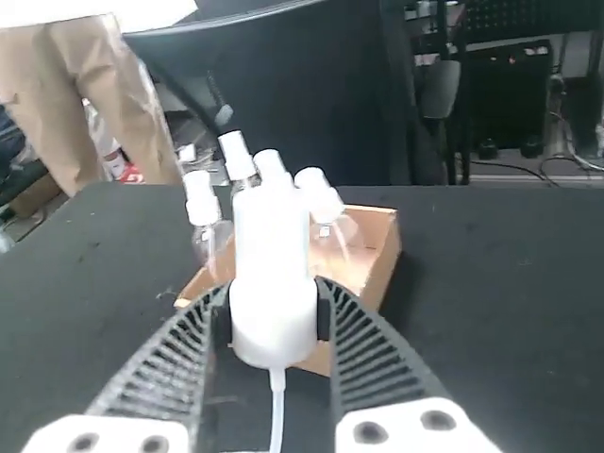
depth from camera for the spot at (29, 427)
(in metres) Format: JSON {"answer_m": 0.357}
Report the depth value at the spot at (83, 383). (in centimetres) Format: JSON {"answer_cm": 37.9}
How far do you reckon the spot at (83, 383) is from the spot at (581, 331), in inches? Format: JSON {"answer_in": 15.9}
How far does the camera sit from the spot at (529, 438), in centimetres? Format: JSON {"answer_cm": 25.7}
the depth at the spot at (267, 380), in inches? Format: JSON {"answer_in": 13.1}
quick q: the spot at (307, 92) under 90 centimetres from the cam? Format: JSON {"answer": true}
